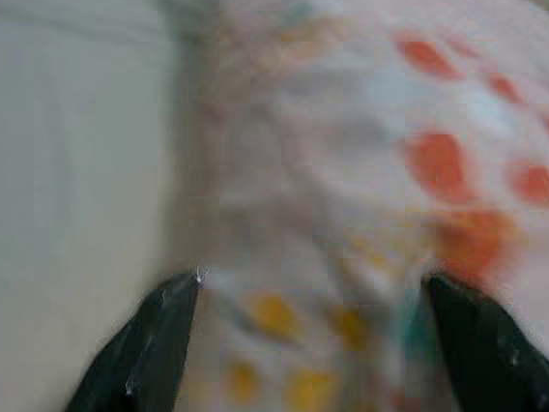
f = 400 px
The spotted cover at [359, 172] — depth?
Approximately 13.2cm
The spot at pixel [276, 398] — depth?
Approximately 10.6cm
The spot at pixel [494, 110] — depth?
Approximately 16.2cm
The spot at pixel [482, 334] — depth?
Approximately 8.4cm
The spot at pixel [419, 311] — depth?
Approximately 10.7cm
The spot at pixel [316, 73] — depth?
Approximately 17.7cm
